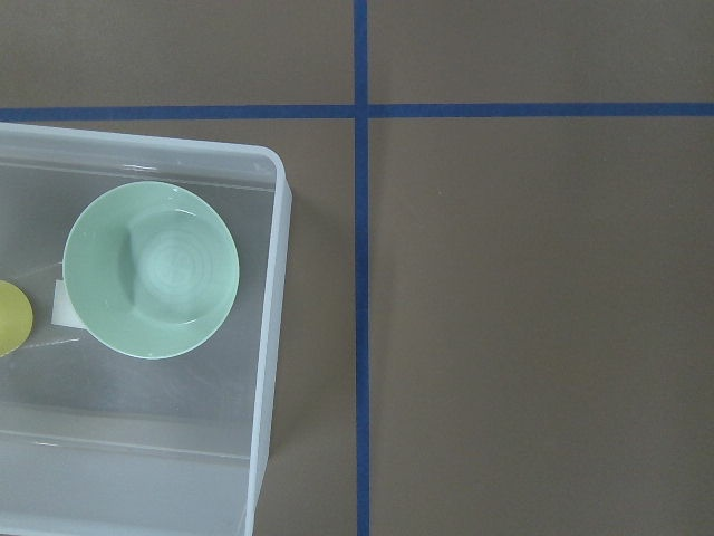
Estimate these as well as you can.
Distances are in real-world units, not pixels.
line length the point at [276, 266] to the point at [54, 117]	0.23 metres
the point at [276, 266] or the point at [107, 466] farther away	the point at [107, 466]
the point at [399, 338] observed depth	0.39 metres
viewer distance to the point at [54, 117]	0.39 metres
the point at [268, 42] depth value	0.38 metres
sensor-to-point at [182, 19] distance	0.38 metres
